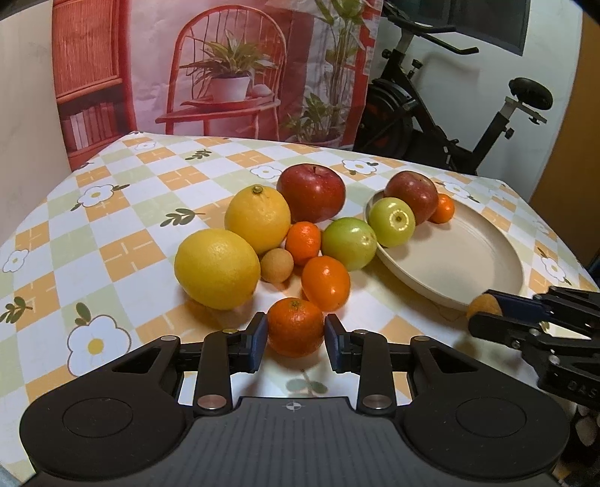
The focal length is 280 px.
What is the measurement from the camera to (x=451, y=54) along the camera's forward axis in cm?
101.5

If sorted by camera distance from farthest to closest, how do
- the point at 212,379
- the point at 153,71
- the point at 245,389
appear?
1. the point at 153,71
2. the point at 245,389
3. the point at 212,379

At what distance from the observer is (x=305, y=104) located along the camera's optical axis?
100.0cm

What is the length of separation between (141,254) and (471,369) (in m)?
0.254

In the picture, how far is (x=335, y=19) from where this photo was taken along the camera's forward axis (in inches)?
31.39

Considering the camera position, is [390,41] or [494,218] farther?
[390,41]

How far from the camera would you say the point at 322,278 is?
19.5cm

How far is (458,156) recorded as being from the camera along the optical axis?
1035 mm

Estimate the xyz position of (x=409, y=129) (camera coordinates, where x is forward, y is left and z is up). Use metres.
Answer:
(1.181, -0.556, 0.601)

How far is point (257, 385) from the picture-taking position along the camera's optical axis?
16.0 cm

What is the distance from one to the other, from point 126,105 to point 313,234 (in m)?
0.691

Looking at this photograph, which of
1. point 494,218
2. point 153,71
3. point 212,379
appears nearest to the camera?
point 212,379

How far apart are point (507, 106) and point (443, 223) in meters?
0.984

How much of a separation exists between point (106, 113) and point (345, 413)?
2.657ft

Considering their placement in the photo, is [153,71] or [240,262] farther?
[153,71]

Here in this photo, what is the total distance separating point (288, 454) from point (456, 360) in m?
0.059

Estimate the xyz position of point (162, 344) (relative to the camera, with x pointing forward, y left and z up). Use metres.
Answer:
(0.090, 0.047, -0.033)

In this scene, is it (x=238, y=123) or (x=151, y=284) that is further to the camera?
(x=238, y=123)

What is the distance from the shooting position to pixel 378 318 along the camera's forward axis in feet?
0.688

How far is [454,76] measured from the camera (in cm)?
107.1

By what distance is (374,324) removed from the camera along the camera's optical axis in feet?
0.671

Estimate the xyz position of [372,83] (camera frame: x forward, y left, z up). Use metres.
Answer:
(1.194, -0.399, 0.861)

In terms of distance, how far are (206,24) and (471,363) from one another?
89.6cm
